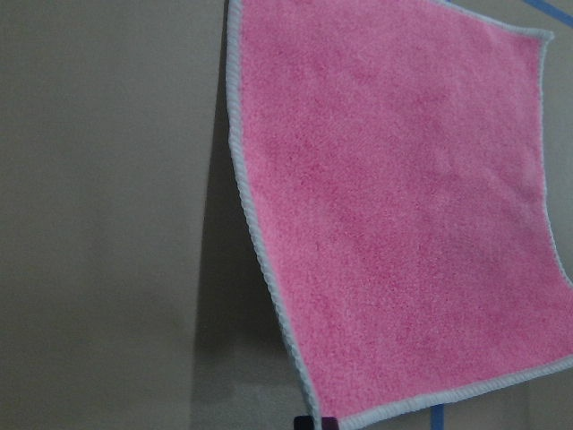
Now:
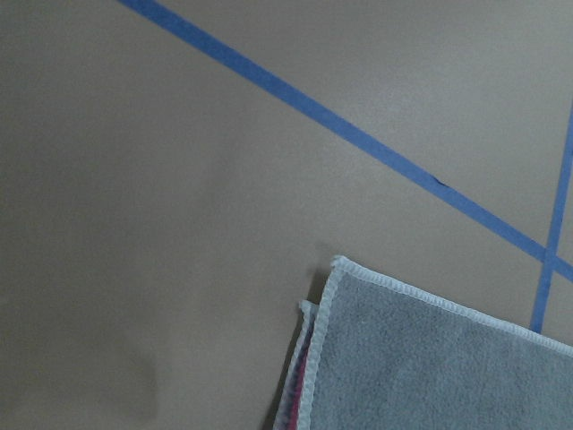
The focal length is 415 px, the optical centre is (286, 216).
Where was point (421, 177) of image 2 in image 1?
out of view
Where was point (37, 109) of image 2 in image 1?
out of view
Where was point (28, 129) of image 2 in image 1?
out of view
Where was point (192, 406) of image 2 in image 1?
[146, 103]
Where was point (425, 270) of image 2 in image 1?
out of view
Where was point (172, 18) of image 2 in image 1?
out of view
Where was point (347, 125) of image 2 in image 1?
out of view
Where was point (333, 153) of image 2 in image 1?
out of view
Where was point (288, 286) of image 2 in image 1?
out of view
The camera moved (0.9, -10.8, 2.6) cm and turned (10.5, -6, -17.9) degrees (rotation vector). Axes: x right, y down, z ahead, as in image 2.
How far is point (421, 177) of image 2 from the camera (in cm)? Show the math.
Match in image 1: out of view, so can't triangulate
Depth ≈ 23.4 cm
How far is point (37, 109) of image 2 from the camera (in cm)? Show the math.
Match in image 1: out of view, so can't triangulate
Depth ≈ 16.5 cm
